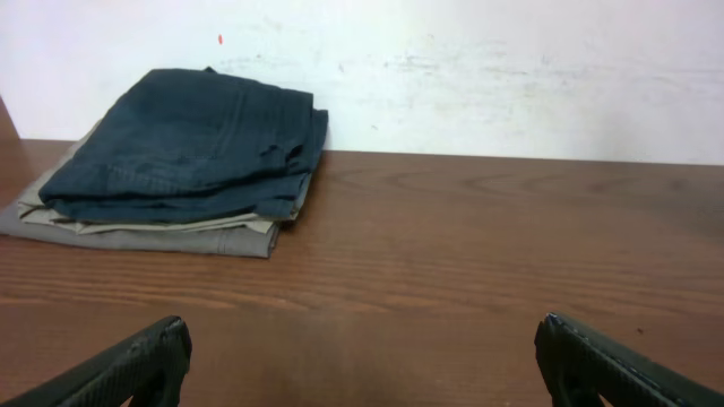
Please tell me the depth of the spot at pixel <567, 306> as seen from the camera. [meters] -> 0.338
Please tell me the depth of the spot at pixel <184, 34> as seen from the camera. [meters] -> 0.511
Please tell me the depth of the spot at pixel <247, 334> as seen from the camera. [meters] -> 0.293
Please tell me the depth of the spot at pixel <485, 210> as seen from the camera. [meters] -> 0.473
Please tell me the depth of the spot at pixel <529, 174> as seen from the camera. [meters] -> 0.573
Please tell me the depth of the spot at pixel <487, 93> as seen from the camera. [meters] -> 0.554
